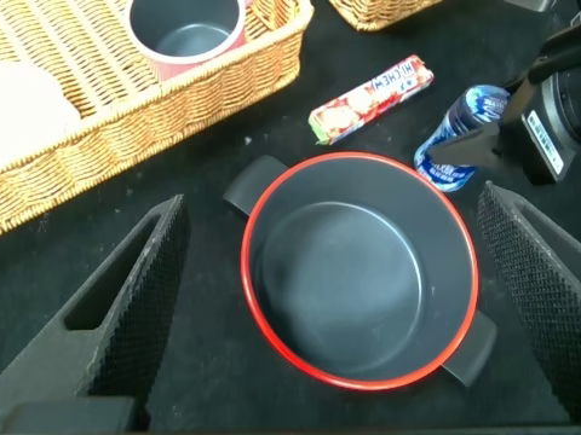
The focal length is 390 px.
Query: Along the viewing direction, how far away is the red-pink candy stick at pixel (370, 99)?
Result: Roughly 13.3 inches
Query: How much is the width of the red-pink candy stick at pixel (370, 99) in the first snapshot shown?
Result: Roughly 1.2 inches
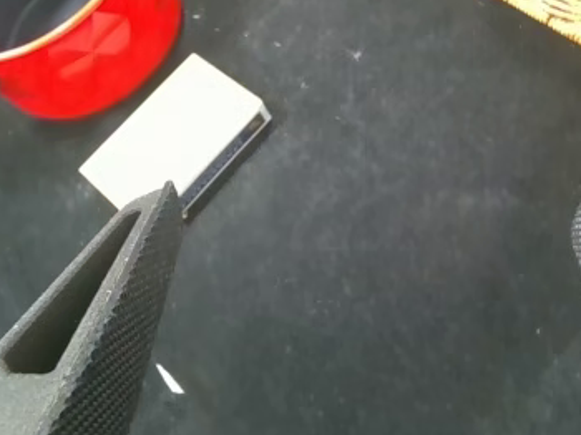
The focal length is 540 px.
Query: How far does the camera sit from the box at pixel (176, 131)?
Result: Roughly 11.9 inches
